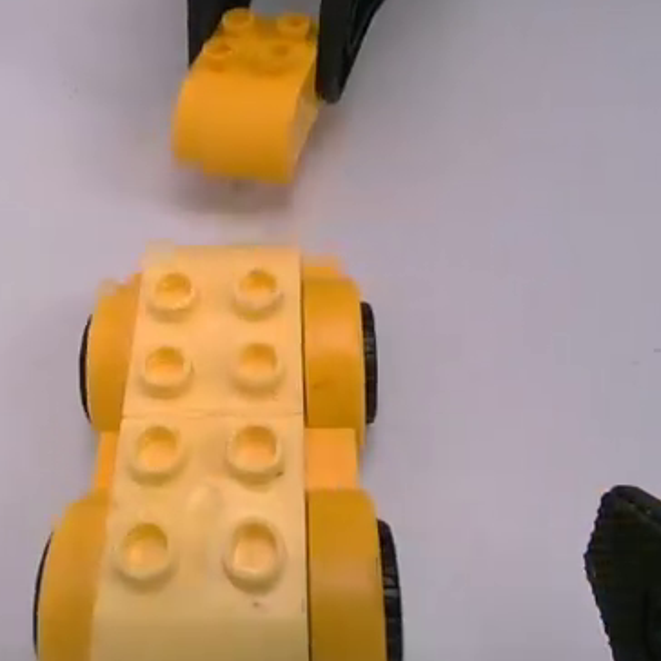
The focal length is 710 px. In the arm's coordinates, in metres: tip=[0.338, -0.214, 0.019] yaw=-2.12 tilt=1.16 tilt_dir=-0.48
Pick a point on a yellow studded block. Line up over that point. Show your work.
Yellow studded block: at (246, 108)
Spot straight below the gripper: (263, 558)
Error right in the picture: about -0.003 m
Error up in the picture: about 0.111 m
Picture right, in the arm's axes = (cos(yaw), sin(yaw)) = (cos(-2.12), sin(-2.12)) = (-0.522, -0.853)
Picture up, in the arm's axes = (-sin(yaw), cos(yaw)) = (0.853, -0.522)
Move = error right * picture right + error up * picture up = -0.003 * (-0.522, -0.853) + 0.111 * (0.853, -0.522) = (0.096, -0.055) m
Goal = tip + move = (0.338, -0.214) + (0.096, -0.055) = (0.434, -0.269) m
Length of the move = sqrt(0.096^2 + (-0.055)^2) = 0.111 m
Lined up to begin with (within 0.02 m)? 0.111 >= 0.02, so no
